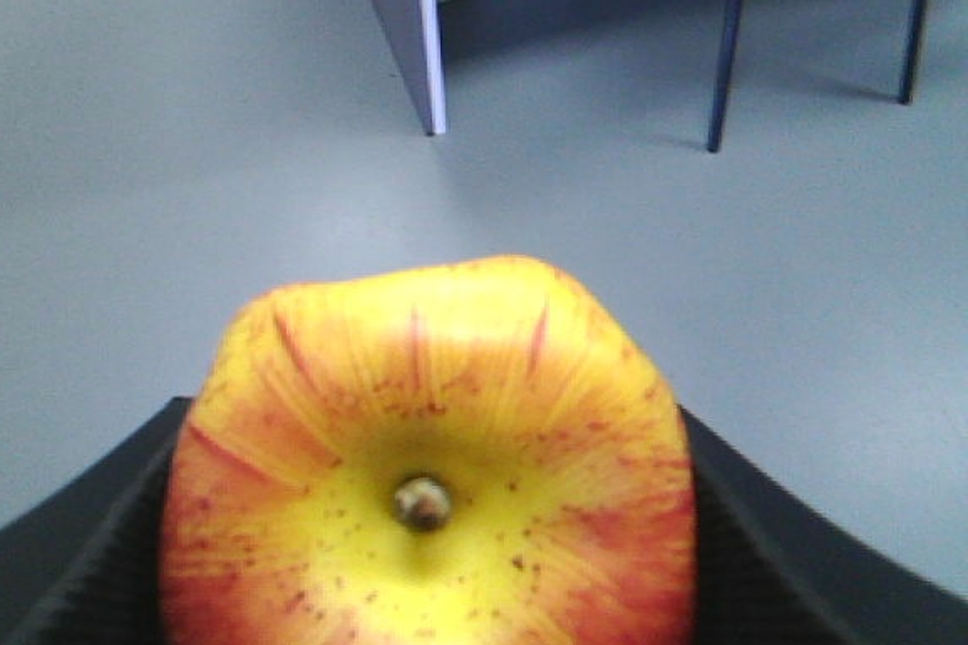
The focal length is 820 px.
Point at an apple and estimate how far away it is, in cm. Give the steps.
Pixel: (429, 481)
Edge pixels: (173, 469), (690, 469)
Span in pixels = 690 - 173 = 517 px
True span: about 5.6 cm
Depth = focal length * true span / span in pixels = 820 * 5.6 / 517 = 8.9 cm
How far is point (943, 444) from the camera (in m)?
1.125
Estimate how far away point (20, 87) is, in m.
1.597
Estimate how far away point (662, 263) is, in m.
1.302
